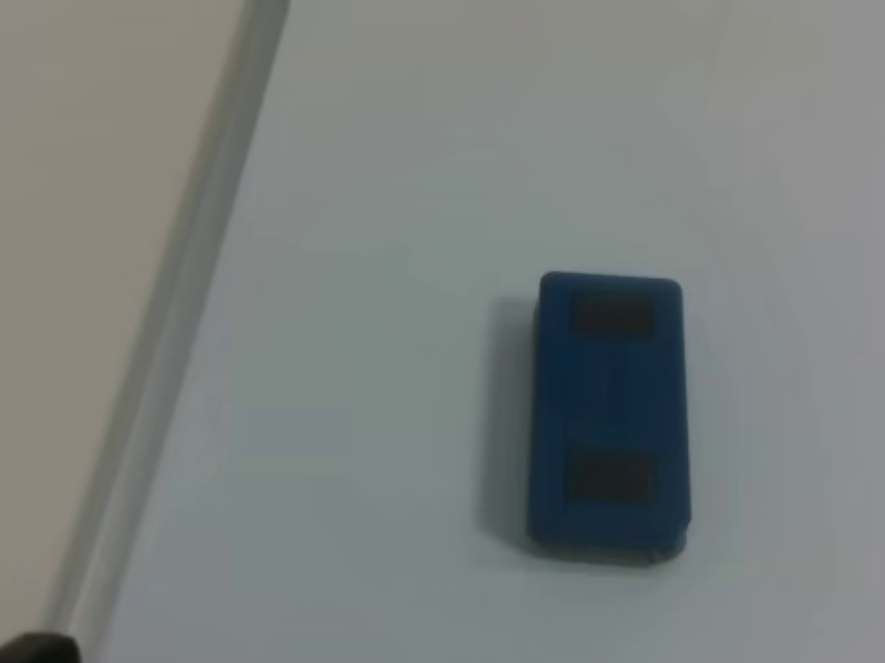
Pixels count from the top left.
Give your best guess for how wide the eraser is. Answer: 5.2 centimeters
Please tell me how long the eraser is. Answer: 10.4 centimeters
